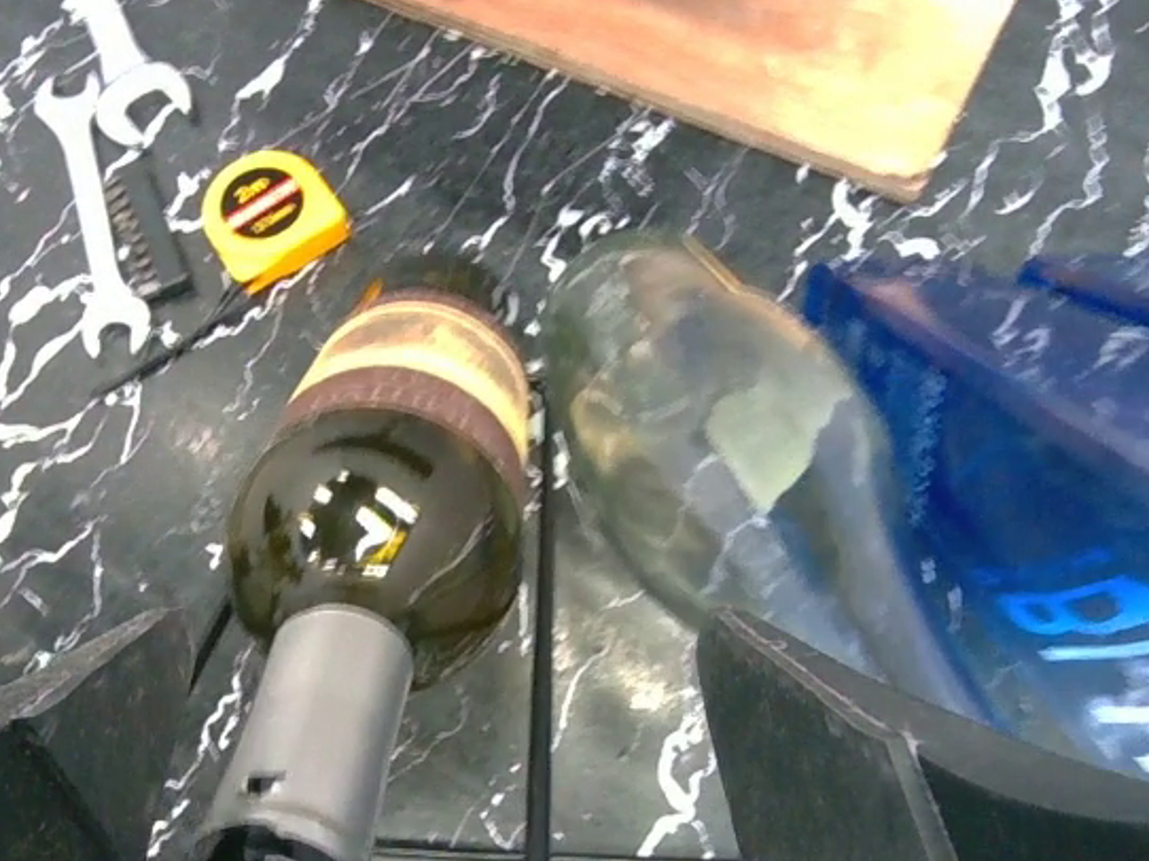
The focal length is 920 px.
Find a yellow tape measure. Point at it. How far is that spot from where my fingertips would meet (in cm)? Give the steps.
Where the fingertips would meet: pixel (406, 617), depth ≈ 14.9 cm
Yellow tape measure: pixel (276, 217), depth ≈ 41.2 cm
Ahead = object depth - fingertip depth = 41.2 - 14.9 = 26.3 cm
Right of the fingertips ≈ -7.2 cm
Down from the fingertips ≈ -14.8 cm
Straight-line distance = √(ahead² + right² + down²) = √(26.3² + (-7.2)² + (-14.8)²) = 31.0 cm
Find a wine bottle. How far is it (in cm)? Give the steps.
Position in the image: (376, 514)
Edges: (238, 616), (473, 649)
Apparent size = √((473 - 238)² + (649 - 616)²) = 237 px
Physical size ≈ 5.4 cm
Distance from the camera = focal length × physical size / apparent size = 920 × 5.4 / 237 = 21.0 cm
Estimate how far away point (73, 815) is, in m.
0.103
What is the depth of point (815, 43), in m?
0.426
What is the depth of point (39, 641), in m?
0.384
